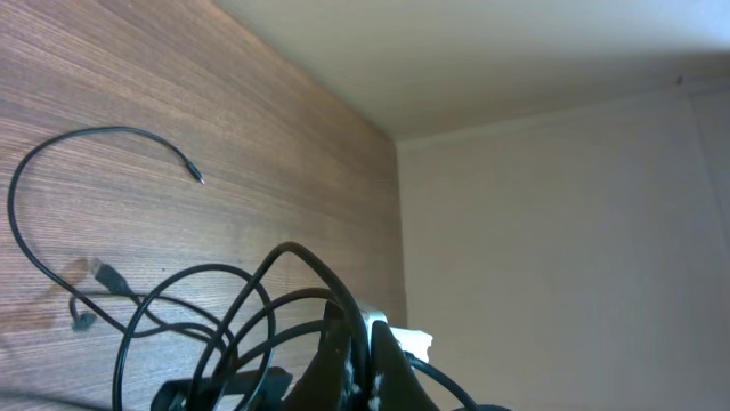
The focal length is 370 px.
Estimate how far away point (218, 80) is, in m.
0.469
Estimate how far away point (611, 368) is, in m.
0.711
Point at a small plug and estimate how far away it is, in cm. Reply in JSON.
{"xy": [107, 275], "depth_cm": 32.4}
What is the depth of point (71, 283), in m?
0.299
